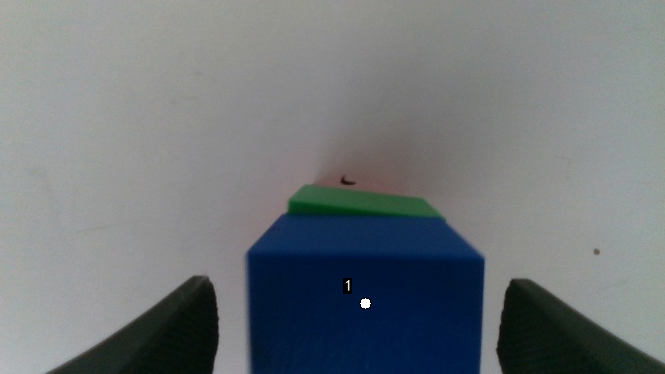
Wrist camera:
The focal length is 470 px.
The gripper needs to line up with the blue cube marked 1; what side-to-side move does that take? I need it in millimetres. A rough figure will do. right 2 millimeters
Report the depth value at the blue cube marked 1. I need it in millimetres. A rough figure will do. 122 millimeters
